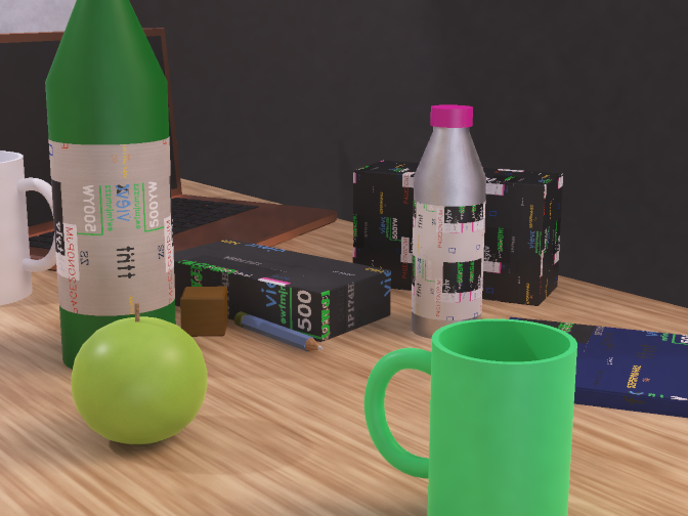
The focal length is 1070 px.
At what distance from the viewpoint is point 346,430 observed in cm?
61.0

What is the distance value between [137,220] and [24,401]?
0.428ft

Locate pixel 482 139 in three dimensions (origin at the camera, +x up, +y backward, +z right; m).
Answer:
(0.141, -1.267, 0.165)

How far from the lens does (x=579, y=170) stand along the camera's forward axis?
3.806 feet

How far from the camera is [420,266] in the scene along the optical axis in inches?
30.25

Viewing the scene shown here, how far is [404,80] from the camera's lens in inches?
53.47

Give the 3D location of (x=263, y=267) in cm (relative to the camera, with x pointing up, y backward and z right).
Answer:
(-0.7, -82.5, -6.2)

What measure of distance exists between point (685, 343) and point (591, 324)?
0.304 ft

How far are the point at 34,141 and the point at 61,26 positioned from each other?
1.90 metres

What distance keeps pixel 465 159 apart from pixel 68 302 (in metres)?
0.29

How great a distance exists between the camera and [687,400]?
625mm

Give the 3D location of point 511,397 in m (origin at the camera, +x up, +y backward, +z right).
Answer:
(-0.059, -0.450, 0.071)

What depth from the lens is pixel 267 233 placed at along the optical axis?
1.06 m

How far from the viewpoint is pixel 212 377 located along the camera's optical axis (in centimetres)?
69.6

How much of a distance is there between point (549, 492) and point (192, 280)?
433 mm

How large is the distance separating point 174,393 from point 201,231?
0.51m

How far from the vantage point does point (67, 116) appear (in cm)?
66.5

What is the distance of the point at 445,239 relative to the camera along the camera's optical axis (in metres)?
0.75
